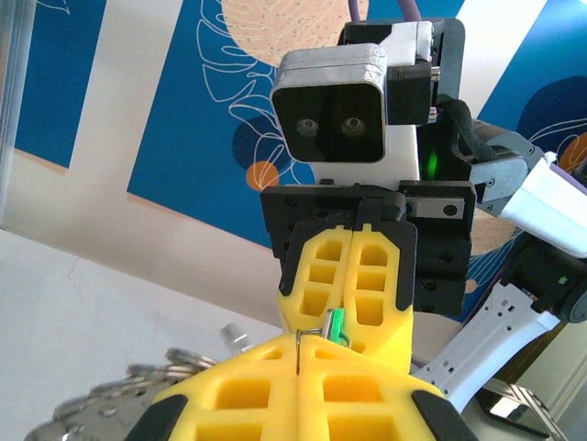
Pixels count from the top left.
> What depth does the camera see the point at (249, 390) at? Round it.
7 cm
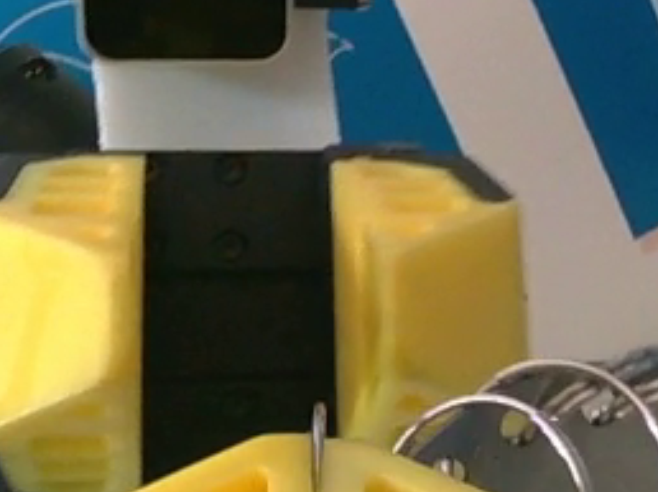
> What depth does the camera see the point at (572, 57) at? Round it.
83 cm
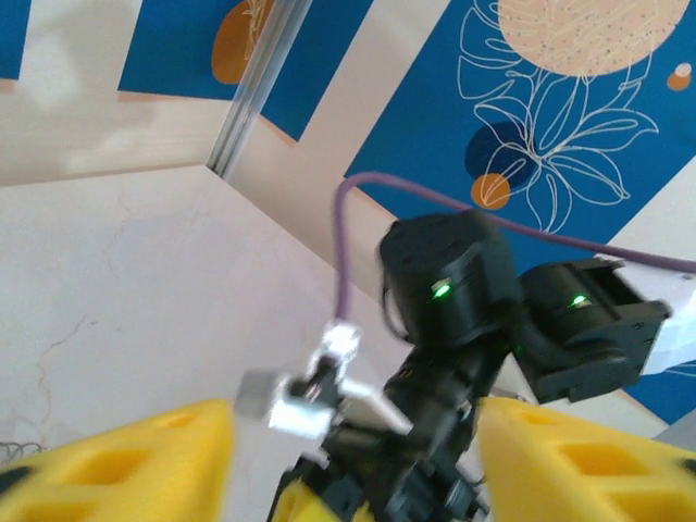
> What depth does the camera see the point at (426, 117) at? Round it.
71 cm
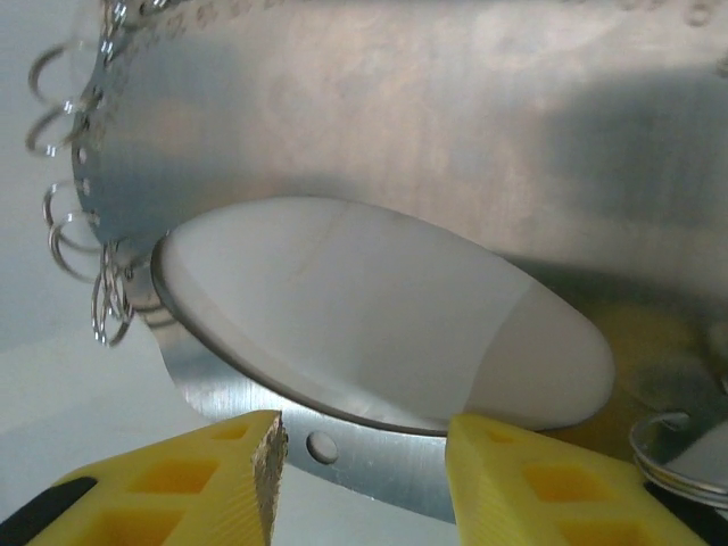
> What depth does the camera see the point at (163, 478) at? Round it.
7 cm
